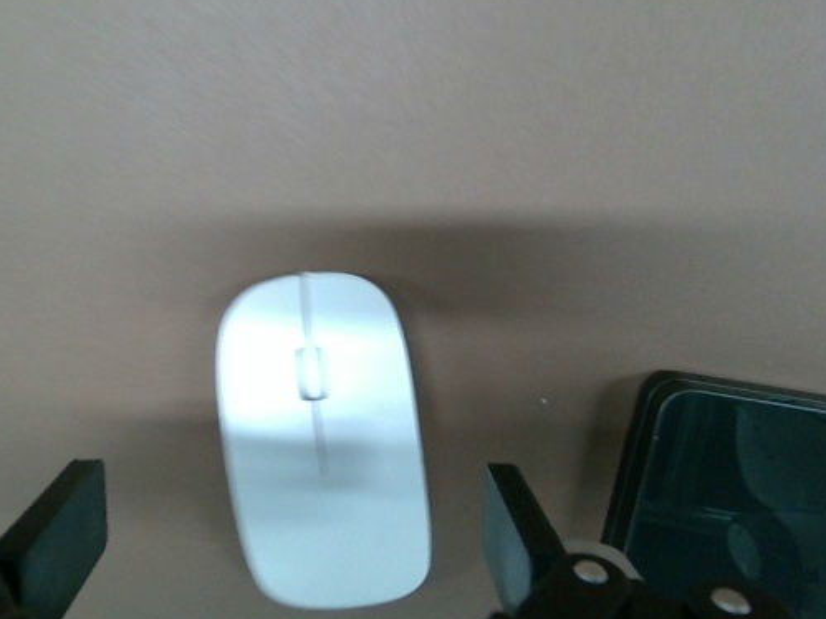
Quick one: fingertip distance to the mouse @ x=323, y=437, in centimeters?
3.0 centimeters

